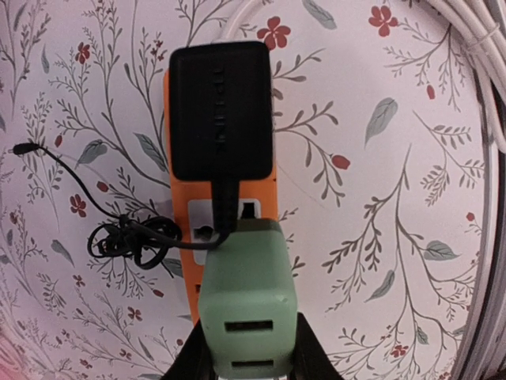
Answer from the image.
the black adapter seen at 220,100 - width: 2.5 cm.
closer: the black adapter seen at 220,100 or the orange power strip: The black adapter.
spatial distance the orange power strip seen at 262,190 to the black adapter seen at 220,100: 6.1 cm.
